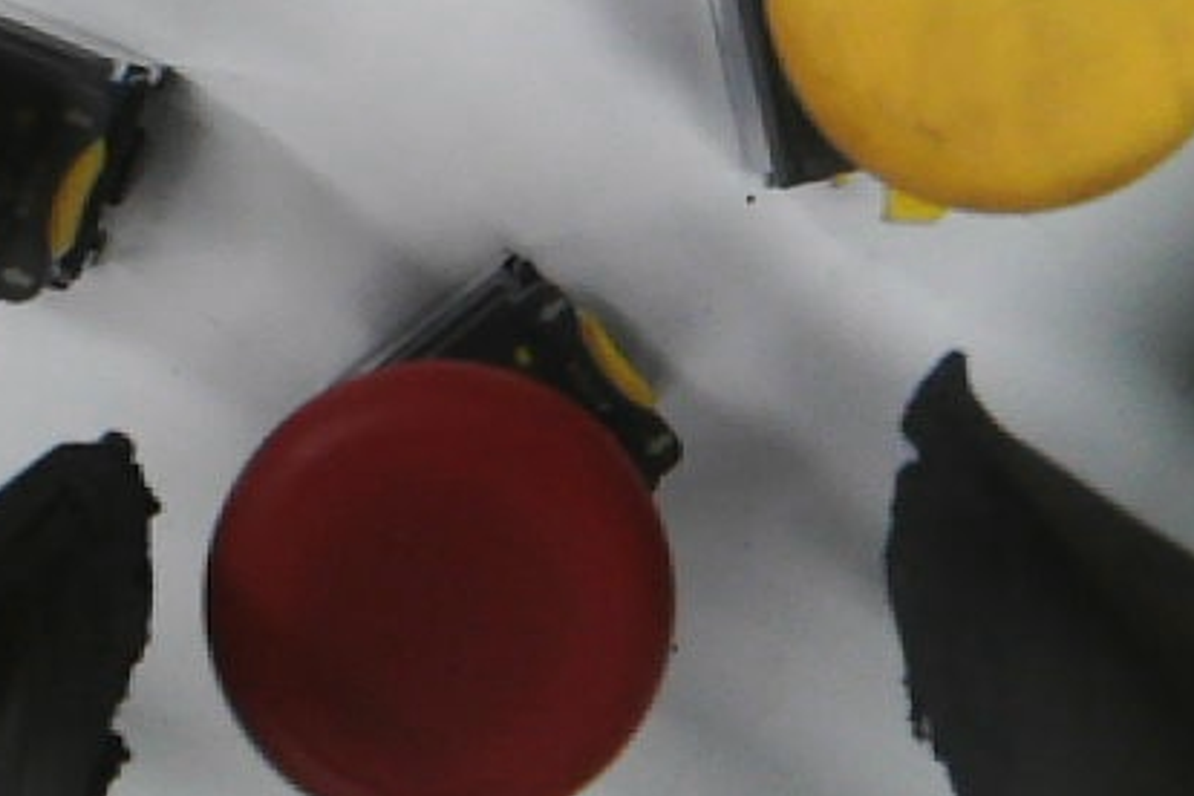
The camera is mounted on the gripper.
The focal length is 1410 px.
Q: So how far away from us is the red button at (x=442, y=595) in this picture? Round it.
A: 11 cm
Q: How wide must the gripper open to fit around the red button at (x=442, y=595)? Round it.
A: 4 cm
